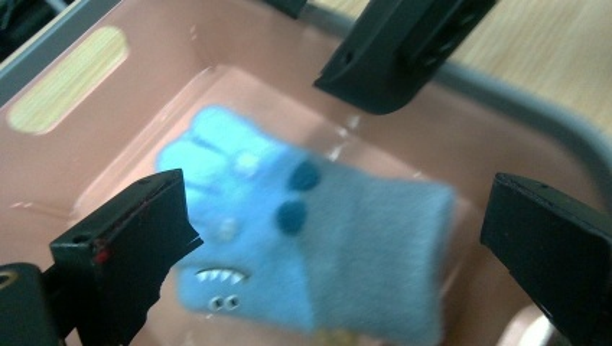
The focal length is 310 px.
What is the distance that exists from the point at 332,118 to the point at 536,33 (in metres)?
0.156

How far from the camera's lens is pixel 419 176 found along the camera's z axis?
0.193 metres

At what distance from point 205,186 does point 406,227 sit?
0.085 metres

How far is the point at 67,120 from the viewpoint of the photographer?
199mm

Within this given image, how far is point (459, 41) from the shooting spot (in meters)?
0.072

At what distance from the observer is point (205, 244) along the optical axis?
0.131 m

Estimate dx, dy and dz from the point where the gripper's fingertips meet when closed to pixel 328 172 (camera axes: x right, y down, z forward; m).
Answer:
(0.000, -0.008, 0.019)

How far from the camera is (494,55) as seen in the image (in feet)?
0.715

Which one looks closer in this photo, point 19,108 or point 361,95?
point 361,95

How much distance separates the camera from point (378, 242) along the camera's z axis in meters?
0.115

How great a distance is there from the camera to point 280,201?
13.0 centimetres

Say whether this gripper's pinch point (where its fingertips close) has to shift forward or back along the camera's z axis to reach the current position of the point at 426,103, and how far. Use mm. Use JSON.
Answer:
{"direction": "forward", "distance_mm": 27}

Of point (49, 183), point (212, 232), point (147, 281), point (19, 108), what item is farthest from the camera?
point (49, 183)

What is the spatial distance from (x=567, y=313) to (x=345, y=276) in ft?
0.210

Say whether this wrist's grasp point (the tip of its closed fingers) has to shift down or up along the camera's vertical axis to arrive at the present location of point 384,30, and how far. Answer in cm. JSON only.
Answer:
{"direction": "up", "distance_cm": 3.8}

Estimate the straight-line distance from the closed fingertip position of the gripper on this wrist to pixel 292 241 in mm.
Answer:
26

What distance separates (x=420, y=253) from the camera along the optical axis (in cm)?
10.9

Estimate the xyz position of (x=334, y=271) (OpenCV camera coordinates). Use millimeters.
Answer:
(10, 37, 117)

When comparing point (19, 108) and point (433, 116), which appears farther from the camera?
point (19, 108)

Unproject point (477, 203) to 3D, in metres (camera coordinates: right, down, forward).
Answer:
(0.097, 0.017, 0.176)

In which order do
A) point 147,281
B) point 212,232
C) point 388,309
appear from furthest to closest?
point 212,232
point 388,309
point 147,281

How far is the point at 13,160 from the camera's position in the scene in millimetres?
186

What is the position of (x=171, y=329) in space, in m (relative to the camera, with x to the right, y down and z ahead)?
(-0.080, 0.093, 0.184)

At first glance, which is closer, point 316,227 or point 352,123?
point 316,227

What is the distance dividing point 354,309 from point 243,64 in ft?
0.654

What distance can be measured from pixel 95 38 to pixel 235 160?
0.133 m

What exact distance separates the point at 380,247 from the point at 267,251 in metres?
0.044
